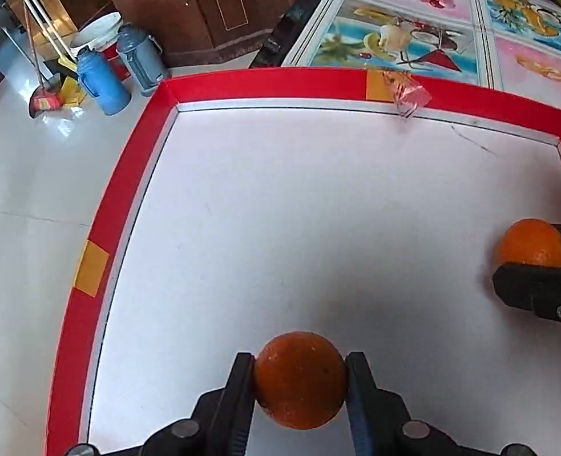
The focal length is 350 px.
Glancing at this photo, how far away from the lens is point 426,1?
0.940 ft

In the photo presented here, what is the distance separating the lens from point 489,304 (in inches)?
5.37

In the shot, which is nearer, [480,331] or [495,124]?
[480,331]

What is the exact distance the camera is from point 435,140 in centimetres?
18.5

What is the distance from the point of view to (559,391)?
0.363ft

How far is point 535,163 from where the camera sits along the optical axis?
6.73 inches

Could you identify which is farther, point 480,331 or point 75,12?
point 75,12

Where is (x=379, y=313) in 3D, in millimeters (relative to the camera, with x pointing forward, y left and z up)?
(143, -43, -36)

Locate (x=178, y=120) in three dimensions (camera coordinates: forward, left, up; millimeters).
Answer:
(218, 67, 72)

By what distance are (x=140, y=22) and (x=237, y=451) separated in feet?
5.650

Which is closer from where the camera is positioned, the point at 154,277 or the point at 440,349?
the point at 440,349

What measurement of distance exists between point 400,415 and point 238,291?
0.097m

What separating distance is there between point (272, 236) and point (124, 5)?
1625 mm

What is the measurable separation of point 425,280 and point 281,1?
4.962 ft

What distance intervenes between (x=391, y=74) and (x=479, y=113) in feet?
0.194

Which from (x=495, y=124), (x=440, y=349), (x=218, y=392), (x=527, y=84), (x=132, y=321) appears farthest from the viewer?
(x=527, y=84)

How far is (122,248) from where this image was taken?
0.178 m

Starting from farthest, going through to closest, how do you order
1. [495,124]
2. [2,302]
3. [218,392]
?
[2,302], [495,124], [218,392]

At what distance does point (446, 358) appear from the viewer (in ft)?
0.423

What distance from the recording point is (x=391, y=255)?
15.5 centimetres

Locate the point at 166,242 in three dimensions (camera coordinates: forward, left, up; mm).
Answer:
(176, 59, -7)

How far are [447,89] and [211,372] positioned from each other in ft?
0.637

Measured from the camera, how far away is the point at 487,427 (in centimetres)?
11.1
